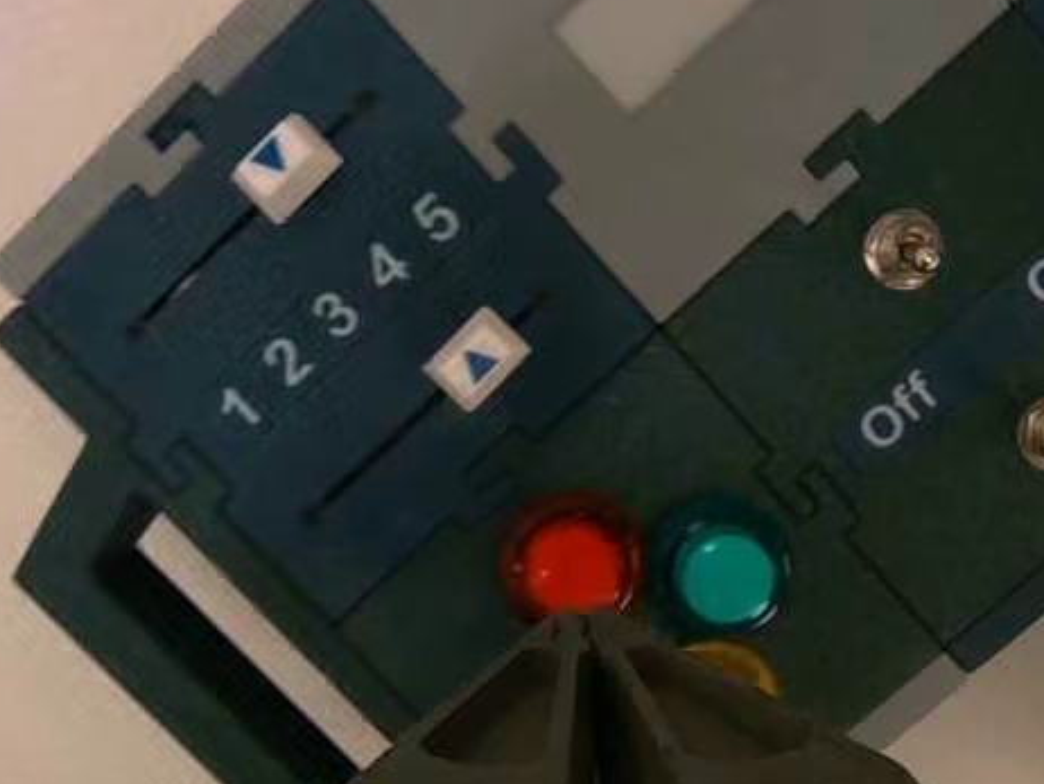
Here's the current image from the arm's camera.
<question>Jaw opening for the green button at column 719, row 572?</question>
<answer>2.2 centimeters</answer>
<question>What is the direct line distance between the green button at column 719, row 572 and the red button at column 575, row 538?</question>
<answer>3.2 centimeters</answer>
